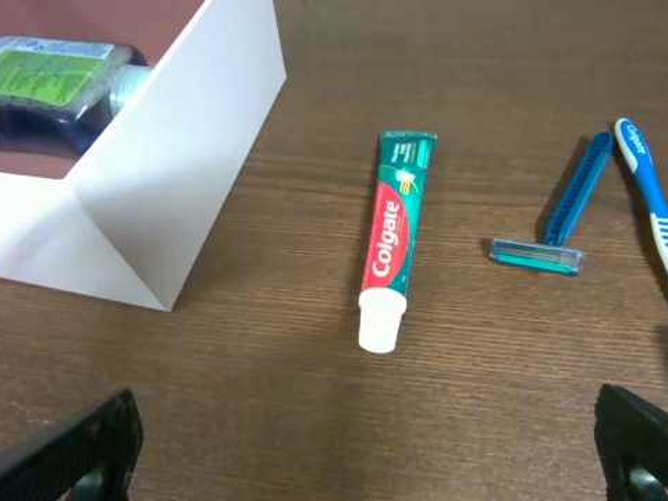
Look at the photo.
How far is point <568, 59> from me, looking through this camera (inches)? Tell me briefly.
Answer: About 12.5 inches.
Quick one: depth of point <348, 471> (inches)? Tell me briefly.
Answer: 7.0 inches from the camera.
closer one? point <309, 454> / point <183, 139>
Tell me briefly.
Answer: Point <309, 454> is in front.
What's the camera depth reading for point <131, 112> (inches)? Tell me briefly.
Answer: That's 6.8 inches.
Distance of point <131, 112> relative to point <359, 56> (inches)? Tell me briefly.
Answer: Roughly 8.3 inches in a straight line.
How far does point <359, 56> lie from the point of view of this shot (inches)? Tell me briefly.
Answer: Maybe 13.2 inches.
